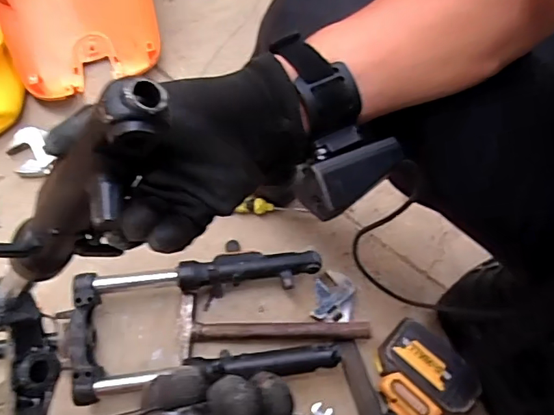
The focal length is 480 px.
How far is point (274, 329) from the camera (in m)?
0.699
